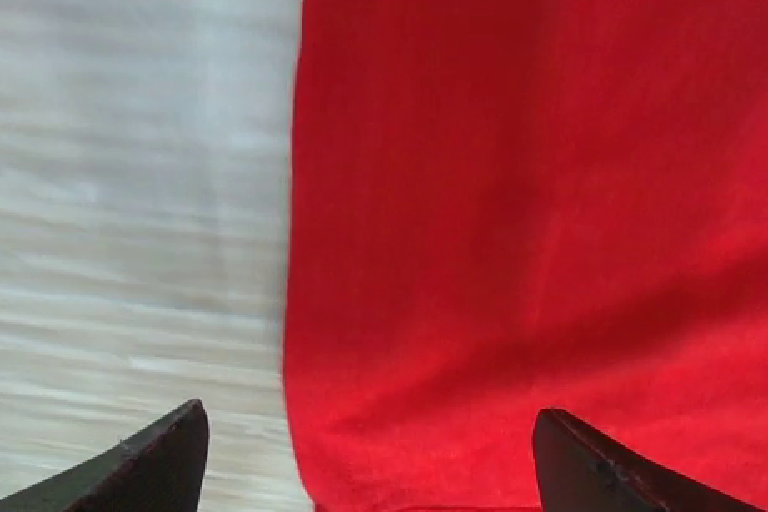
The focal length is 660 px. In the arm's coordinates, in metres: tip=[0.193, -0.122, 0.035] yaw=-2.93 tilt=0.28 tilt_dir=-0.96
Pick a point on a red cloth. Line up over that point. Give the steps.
Red cloth: at (608, 172)
Going straight down, the gripper lands at: (385, 356)
Error right in the picture ≈ 0.045 m
Error up in the picture ≈ 0.053 m
Picture right, in the arm's axes = (cos(yaw), sin(yaw)) = (cos(-2.93), sin(-2.93)) = (-0.978, -0.210)
Picture up, in the arm's axes = (-sin(yaw), cos(yaw)) = (0.210, -0.978)
Move = error right × picture right + error up × picture up = 0.045 × (-0.978, -0.210) + 0.053 × (0.210, -0.978) = (-0.033, -0.061) m
New position = tip + move = (0.193, -0.122) + (-0.033, -0.061) = (0.160, -0.183) m
Length of the move = √((-0.033)² + (-0.061)²) = 0.069 m
Already lined up (within 0.02 m)? 0.069 ≥ 0.02, so no
